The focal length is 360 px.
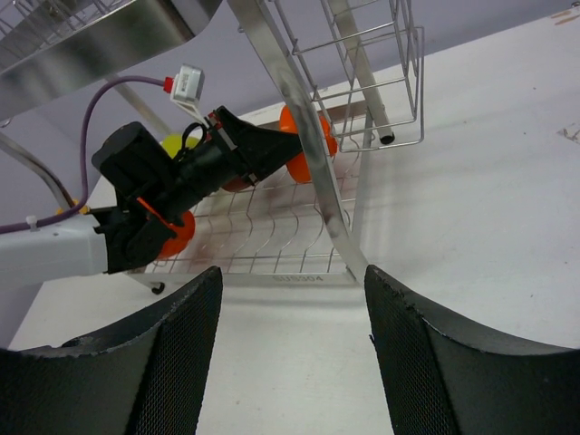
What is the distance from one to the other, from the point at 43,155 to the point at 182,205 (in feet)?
2.294

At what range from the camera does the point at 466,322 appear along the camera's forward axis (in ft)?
0.286

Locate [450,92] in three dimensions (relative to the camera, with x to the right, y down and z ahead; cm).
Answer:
(24.3, -20.6, 55.8)

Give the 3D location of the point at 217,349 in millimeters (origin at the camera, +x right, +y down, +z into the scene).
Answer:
(-110, 173, 487)

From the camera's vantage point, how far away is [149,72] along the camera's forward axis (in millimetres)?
776

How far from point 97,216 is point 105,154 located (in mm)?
77

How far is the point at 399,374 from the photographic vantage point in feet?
0.331

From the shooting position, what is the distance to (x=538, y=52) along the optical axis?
526 millimetres

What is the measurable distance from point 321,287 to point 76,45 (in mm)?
360

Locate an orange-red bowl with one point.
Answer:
[178,232]

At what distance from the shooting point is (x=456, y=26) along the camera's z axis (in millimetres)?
623

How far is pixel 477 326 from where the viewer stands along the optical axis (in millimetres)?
83

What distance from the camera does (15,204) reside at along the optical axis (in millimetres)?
825

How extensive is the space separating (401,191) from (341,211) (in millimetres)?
204

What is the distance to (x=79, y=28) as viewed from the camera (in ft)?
0.722

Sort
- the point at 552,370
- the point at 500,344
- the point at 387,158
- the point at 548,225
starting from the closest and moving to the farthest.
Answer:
the point at 552,370, the point at 500,344, the point at 548,225, the point at 387,158

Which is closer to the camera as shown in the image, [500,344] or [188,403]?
[500,344]

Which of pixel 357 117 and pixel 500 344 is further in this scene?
pixel 357 117
